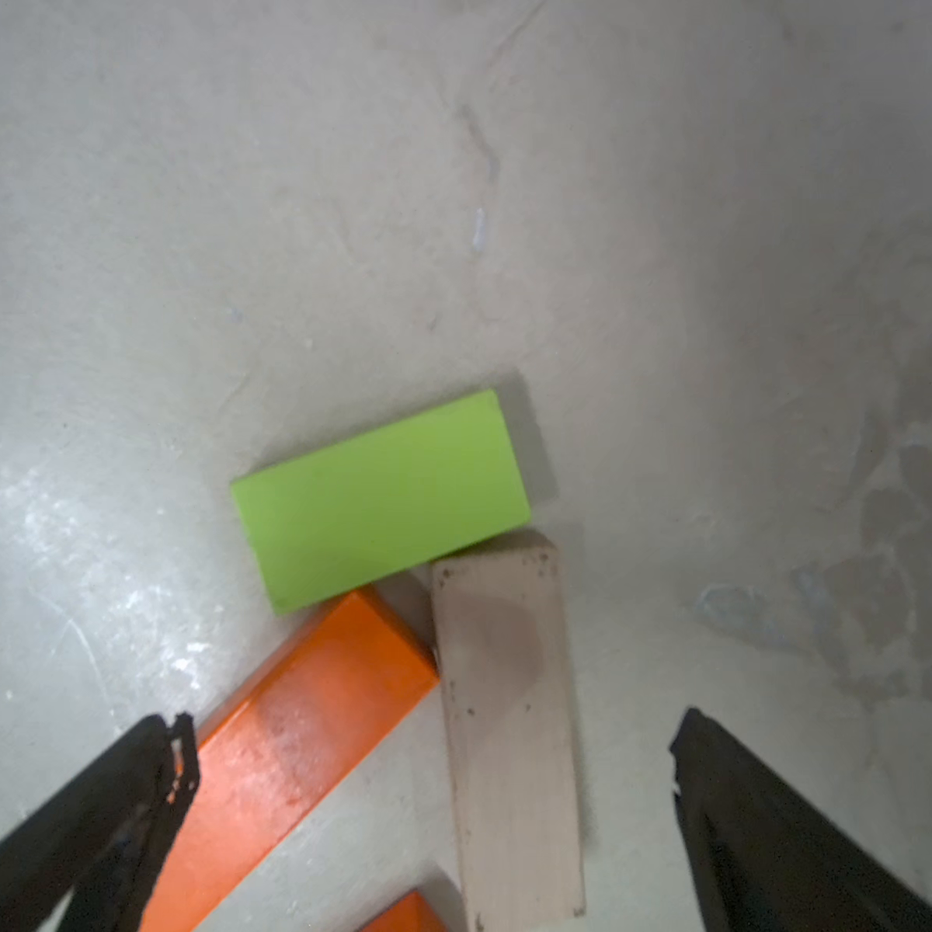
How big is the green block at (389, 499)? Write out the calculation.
Actual size ≈ 6.0 cm
Edge pixels: (253, 549), (514, 455)
Apparent size = √((514 − 253)² + (549 − 455)²) = 277 px
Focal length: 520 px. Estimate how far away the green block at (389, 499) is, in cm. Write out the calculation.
Depth = focal length × actual size ÷ apparent size = 520 × 6.0 ÷ 277 = 11.3 cm
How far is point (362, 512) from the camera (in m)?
0.115
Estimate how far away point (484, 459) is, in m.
0.116
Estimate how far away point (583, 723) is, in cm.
14.1
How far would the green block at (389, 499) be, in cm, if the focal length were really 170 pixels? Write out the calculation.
Depth = focal length × actual size ÷ apparent size = 170 × 6.0 ÷ 277 = 3.7 cm
